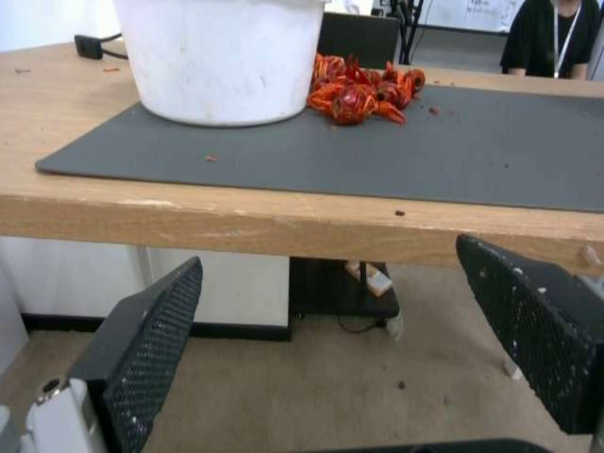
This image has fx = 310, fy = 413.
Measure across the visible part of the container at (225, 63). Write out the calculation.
Physical span: about 18.0 cm
Edges: (129, 63), (313, 63)
Span in the image = 313 - 129 = 184 px
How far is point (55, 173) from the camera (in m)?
0.21
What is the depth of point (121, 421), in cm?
7.0
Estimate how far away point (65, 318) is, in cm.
118.1
